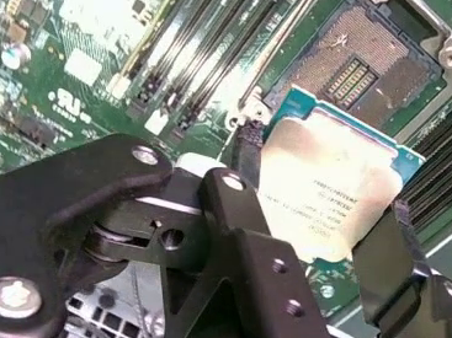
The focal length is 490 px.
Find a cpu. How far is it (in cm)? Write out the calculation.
Position in the image: (339, 171)
Opposite edges: (262, 148), (379, 218)
Apparent size = √((379 − 262)² + (218 − 148)²) = 136 px
True size ≈ 4.3 cm
Distance from the camera = focal length × true size ÷ apparent size = 490 × 4.3 ÷ 136 = 15.5 cm
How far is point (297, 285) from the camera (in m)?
0.084
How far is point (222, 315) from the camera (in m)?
0.090
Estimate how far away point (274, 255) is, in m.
0.088
